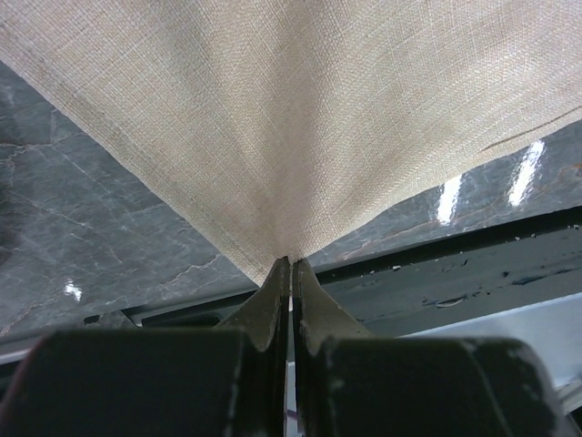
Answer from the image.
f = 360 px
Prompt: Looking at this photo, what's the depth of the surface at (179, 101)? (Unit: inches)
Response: About 5.3 inches.

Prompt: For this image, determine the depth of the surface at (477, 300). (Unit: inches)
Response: Roughly 12.1 inches.

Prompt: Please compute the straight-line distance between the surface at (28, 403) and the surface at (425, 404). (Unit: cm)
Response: Around 3.3 centimetres, point to point.

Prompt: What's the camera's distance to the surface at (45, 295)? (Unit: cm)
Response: Somewhere near 20.5 centimetres.

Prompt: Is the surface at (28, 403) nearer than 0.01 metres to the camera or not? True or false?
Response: false

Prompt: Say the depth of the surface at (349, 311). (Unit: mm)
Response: Somewhere near 282 millimetres.

